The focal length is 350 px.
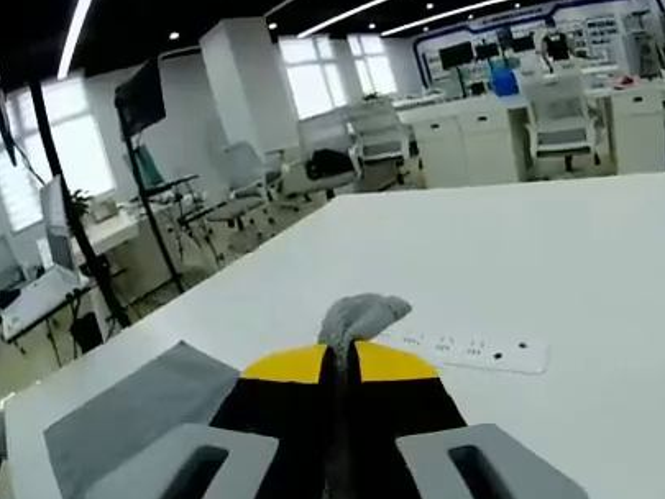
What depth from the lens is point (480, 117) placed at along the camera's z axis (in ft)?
7.43

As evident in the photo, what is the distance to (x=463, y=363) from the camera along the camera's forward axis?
38.3 centimetres

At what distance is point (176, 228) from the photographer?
235.1 centimetres

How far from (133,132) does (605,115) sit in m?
3.14

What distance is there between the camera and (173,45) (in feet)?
13.22

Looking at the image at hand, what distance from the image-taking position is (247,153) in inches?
135.68

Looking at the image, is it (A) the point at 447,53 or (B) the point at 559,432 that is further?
(A) the point at 447,53

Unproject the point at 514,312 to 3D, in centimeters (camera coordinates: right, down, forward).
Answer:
(24.5, 9.4, 42.4)

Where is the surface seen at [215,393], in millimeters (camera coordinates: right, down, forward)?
(-162, 210, 446)

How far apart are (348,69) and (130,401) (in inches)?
240.54

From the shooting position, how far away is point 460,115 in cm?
236.2

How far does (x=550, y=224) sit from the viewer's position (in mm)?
584

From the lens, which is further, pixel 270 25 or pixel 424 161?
pixel 270 25

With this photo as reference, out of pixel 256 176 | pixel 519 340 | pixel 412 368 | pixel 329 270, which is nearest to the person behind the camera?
pixel 412 368

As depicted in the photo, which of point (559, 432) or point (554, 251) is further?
point (554, 251)

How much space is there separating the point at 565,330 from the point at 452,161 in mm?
2442

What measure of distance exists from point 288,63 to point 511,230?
5677 mm

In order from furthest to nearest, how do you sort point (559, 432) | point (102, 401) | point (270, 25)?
point (270, 25), point (102, 401), point (559, 432)

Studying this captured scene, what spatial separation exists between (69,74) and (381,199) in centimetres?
494.6

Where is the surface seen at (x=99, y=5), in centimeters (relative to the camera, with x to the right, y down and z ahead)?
(-246.4, -238.3, 231.4)

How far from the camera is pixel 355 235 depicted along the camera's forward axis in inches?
33.26

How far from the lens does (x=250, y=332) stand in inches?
22.76

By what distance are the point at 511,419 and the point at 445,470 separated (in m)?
0.31
